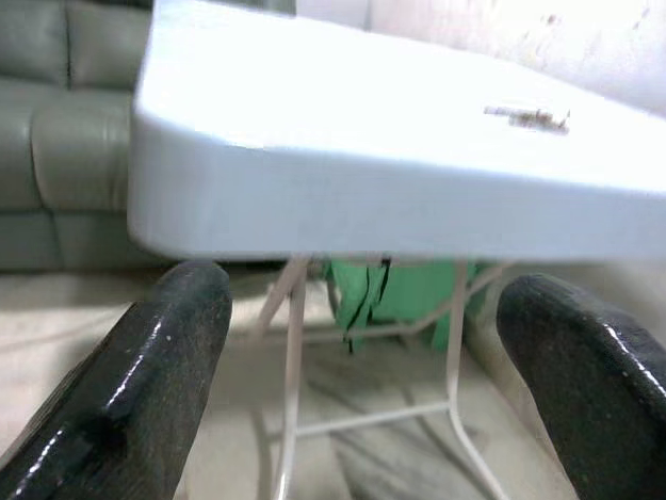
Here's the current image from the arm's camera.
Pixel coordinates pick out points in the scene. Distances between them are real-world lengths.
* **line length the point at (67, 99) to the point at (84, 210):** 29.4 centimeters.
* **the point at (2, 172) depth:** 83.1 centimeters.
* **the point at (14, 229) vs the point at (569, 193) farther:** The point at (14, 229).
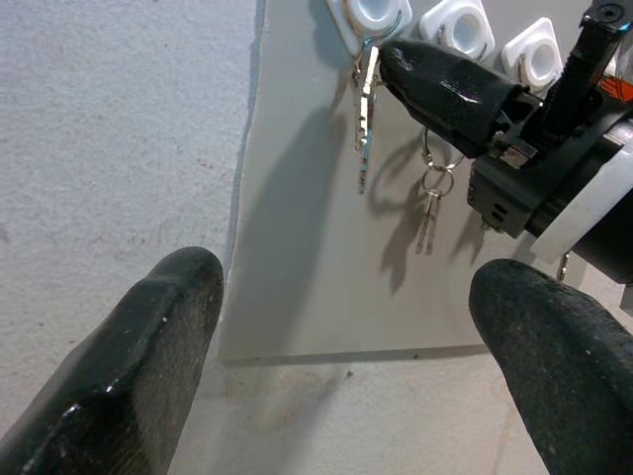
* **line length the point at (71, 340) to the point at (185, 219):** 8.2 centimeters.
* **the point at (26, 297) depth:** 18.5 centimeters.
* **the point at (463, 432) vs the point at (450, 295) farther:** The point at (463, 432).
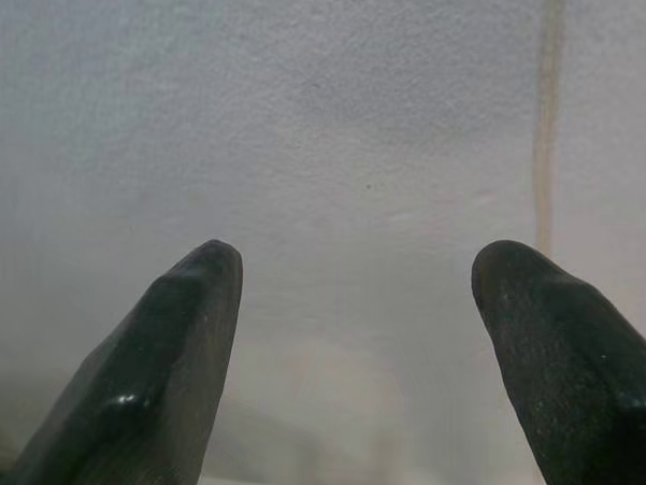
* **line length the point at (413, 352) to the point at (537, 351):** 26.5 centimeters.
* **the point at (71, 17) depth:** 18.8 centimeters.
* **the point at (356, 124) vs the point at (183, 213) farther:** The point at (183, 213).
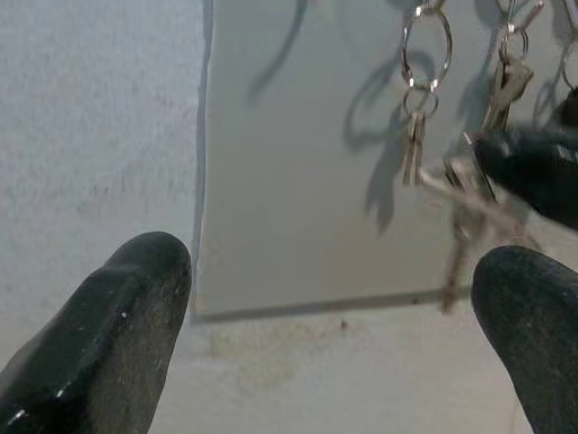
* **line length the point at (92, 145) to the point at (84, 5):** 5.9 centimeters.
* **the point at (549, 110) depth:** 29.4 centimeters.
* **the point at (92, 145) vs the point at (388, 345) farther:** The point at (388, 345).
